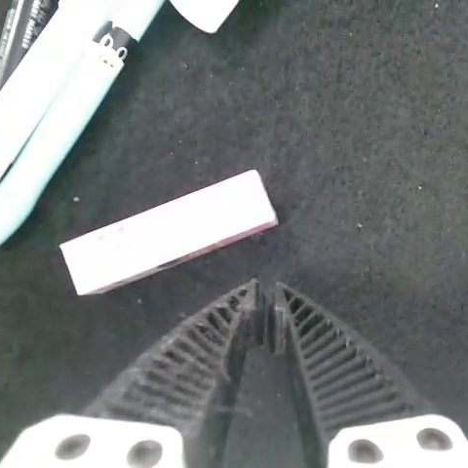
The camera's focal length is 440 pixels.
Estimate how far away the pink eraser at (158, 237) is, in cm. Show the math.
True span: about 7.5 cm
Edges: (69, 272), (267, 196)
Span in the image = sqrt((267 - 69)^2 + (272 - 196)^2) = 212 px
Distance from the camera = focal length * true span / span in the image = 440 * 7.5 / 212 = 15.6 cm
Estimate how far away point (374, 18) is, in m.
0.174
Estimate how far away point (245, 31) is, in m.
0.177
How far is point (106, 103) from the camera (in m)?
0.177
